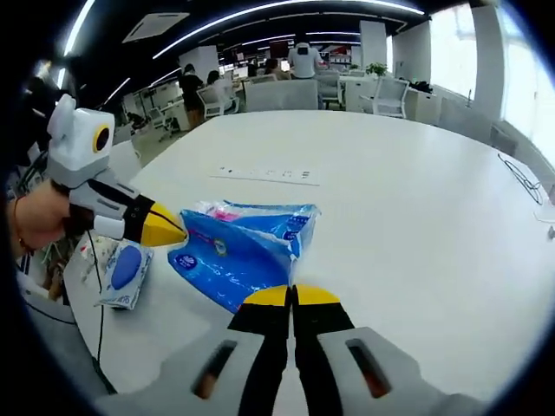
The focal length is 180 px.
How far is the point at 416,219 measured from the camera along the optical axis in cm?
27.4

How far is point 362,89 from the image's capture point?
7.291 feet

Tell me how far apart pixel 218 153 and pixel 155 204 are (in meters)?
0.44

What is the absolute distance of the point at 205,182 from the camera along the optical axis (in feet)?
1.43

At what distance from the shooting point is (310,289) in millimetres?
100

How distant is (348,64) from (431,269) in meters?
5.93

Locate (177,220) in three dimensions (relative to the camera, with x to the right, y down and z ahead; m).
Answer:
(-0.116, 0.020, 0.166)

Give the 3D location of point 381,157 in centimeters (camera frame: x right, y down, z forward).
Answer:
(25.6, -12.1, 43.9)

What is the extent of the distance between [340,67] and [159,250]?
19.422 feet

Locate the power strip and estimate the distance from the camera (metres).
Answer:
(264, 174), 0.427 metres

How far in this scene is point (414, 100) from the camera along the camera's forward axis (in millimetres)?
2022

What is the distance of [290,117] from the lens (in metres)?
0.76

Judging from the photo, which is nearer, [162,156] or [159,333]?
[159,333]

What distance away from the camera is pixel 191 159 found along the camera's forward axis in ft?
1.83

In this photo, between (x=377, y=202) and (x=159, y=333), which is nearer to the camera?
(x=159, y=333)

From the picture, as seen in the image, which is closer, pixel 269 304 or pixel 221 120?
pixel 269 304

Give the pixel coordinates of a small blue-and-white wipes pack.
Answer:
(121, 269)

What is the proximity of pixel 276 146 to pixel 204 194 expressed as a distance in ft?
0.87

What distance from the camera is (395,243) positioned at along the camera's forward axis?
24.8 centimetres
